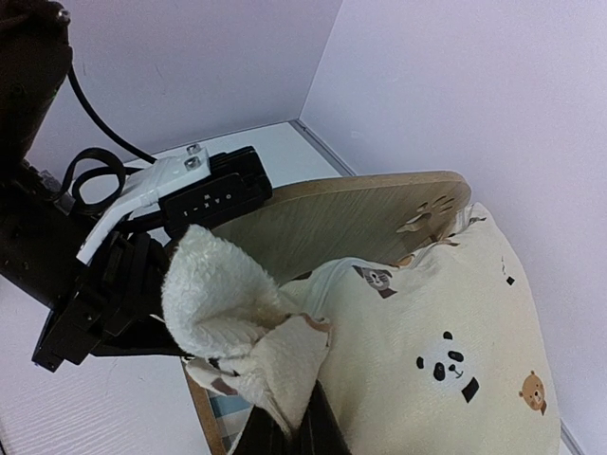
### From this vantage point, how far off is the surface at (355, 368) in inches? Number only.
6.3

### I'd like the distance from the camera to the surface at (323, 439). (Unit: inches) Number only.
2.5

### Please tell me the depth of the surface at (571, 179) as seen from the camera. (Unit: inches) Number only.
14.2

### What is the depth value of the surface at (460, 421) in inches? Number only.
6.3

### Estimate depth: the surface at (424, 405). (Unit: inches) Number only.
6.2

### depth from camera for the surface at (341, 64)
(Unit: inches) Number only.
24.4

### What distance separates the surface at (189, 331) from the camera in inches? Number only.
3.0

